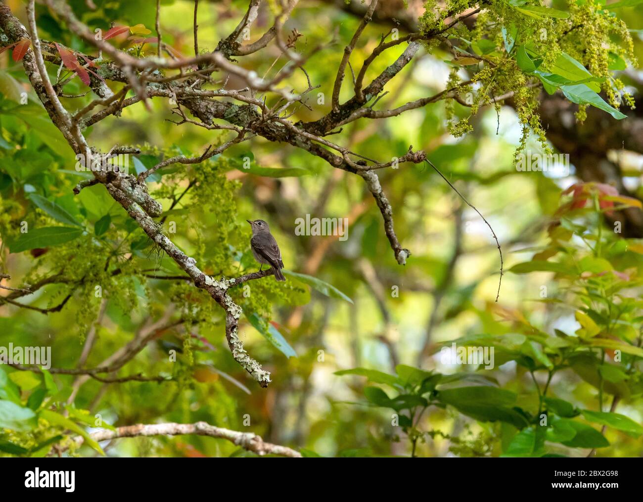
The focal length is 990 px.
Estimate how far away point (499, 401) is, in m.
2.060
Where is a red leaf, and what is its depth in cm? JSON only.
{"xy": [72, 64], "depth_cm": 171.4}
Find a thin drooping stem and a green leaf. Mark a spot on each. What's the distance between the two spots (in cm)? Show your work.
Thin drooping stem: at (480, 215), depth ≈ 179.0 cm
Green leaf: at (477, 396), depth ≈ 206.2 cm
Gap across the image ≈ 37.0 cm
Depth gap = 206.2 - 179.0 = 27.2 cm
Total distance = √(gap across the image² + depth gap²) = √(37.0² + 27.2²) = 45.9 cm
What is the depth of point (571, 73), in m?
1.761
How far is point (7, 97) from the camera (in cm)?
215.2
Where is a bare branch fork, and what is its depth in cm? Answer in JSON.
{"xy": [195, 429], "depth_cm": 204.9}
